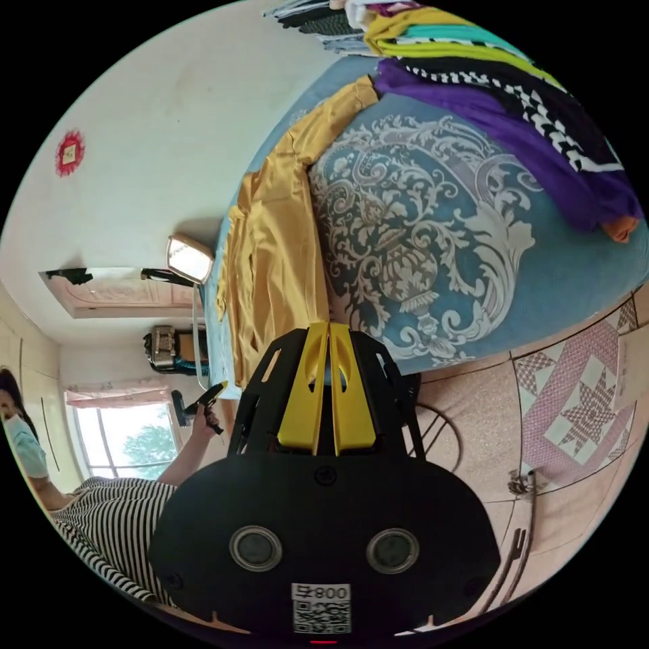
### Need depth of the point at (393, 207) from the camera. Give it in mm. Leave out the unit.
237

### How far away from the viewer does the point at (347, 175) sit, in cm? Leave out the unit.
29.8

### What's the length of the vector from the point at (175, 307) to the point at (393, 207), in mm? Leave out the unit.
2897

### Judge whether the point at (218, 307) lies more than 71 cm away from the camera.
yes

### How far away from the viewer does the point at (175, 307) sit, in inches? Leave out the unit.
83.2

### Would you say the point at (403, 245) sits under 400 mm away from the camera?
yes

